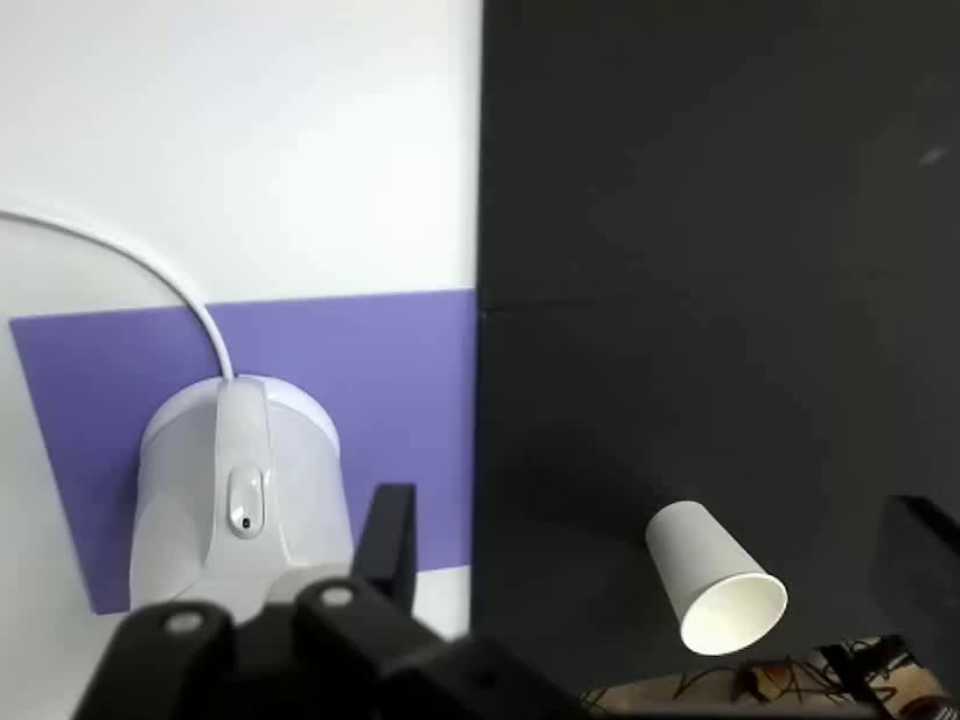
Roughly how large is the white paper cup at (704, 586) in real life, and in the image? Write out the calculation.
Real size ≈ 12.8 cm
Edge pixels: (645, 528), (759, 640)
Size in the image = √((759 - 645)² + (640 - 528)²) = 160 px
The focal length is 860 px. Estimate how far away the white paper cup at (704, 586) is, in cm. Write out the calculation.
Depth = focal length × real size / size in the image = 860 × 12.8 / 160 = 68.8 cm
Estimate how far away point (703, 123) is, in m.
0.56
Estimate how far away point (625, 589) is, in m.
0.80
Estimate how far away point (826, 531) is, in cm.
82.9
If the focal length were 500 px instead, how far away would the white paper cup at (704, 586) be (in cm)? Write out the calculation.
Depth = focal length × real size / size in the image = 500 × 12.8 / 160 = 40.0 cm
